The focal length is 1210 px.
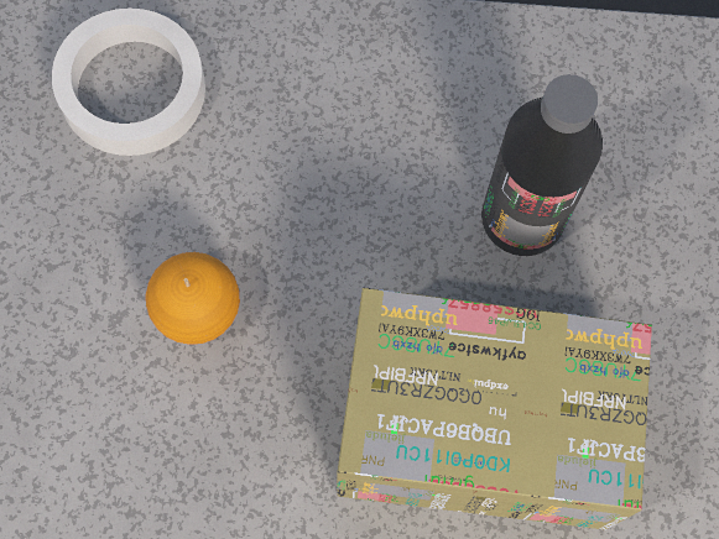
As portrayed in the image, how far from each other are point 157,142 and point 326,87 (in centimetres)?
12.6

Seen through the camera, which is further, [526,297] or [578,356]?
[526,297]

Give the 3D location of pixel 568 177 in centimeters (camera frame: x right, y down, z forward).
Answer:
(12.2, -5.4, 70.1)

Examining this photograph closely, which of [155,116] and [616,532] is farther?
[155,116]

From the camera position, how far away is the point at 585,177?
70.9 centimetres

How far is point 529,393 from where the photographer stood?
693 mm

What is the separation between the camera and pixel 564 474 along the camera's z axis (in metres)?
0.678

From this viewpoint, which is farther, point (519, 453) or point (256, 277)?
point (256, 277)

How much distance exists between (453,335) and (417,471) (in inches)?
3.25

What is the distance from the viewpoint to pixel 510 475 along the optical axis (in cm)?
67.8

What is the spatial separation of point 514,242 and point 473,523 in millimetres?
187

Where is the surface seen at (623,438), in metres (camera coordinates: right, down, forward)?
(0.151, 0.097, 0.685)

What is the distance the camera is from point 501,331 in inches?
27.74

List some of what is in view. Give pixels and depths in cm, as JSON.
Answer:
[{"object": "bottle", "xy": [543, 167], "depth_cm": 69.7}, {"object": "box", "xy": [495, 411], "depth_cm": 68.9}]

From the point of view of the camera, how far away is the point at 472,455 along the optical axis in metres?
0.681

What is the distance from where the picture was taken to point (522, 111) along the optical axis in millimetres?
707

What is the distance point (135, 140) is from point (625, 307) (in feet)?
1.151

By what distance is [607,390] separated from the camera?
69.4cm
